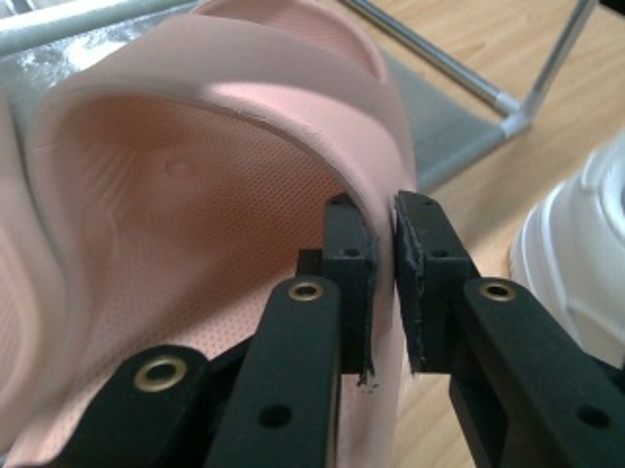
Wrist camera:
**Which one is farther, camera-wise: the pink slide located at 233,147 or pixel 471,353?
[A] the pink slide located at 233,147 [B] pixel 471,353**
[A]

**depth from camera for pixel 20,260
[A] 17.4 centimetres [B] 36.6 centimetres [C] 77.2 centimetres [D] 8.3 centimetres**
[A]

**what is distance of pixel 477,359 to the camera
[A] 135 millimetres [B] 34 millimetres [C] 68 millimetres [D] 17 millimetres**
[C]

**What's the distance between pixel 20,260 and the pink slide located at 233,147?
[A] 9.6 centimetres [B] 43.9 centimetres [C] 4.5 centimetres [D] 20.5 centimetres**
[A]

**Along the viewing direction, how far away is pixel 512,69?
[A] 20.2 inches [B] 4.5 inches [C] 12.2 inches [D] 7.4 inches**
[C]

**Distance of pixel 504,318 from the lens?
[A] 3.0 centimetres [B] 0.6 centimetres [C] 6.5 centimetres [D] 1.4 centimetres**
[C]

